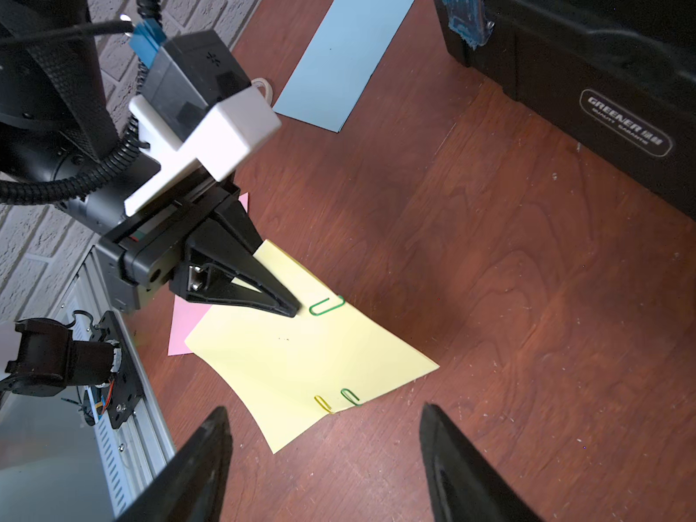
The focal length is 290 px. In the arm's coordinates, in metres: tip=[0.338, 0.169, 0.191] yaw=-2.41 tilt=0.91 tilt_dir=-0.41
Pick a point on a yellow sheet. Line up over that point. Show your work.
Yellow sheet: pixel (308, 362)
Where the gripper would land: (432, 389)
Error right in the image: about -0.085 m
Error up in the image: about 0.020 m
Image right, in the arm's axes = (cos(yaw), sin(yaw)) = (cos(-2.41), sin(-2.41)) = (-0.744, -0.668)
Image up, in the arm's axes = (-sin(yaw), cos(yaw)) = (0.668, -0.744)
Move = error right * image right + error up * image up = -0.085 * (-0.744, -0.668) + 0.020 * (0.668, -0.744) = (0.077, 0.042) m
New position = tip + move = (0.338, 0.169) + (0.077, 0.042) = (0.415, 0.211) m
Distance to move = sqrt(0.077^2 + 0.042^2) = 0.088 m
Lined up before moving (within 0.02 m)? 0.088 >= 0.02, so no
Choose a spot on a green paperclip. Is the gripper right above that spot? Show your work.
Green paperclip: pixel (325, 305)
Where the gripper would land: (432, 389)
Error right in the image: about -0.046 m
Error up in the image: about 0.053 m
Image right, in the arm's axes = (cos(yaw), sin(yaw)) = (cos(-2.41), sin(-2.41)) = (-0.744, -0.668)
Image up, in the arm's axes = (-sin(yaw), cos(yaw)) = (0.668, -0.744)
Move = error right * image right + error up * image up = -0.046 * (-0.744, -0.668) + 0.053 * (0.668, -0.744) = (0.070, -0.009) m
New position = tip + move = (0.338, 0.169) + (0.070, -0.009) = (0.408, 0.160) m
Distance to move = sqrt(0.070^2 + (-0.009)^2) = 0.071 m
Lined up (within 0.02 m)? 0.071 >= 0.02, so no
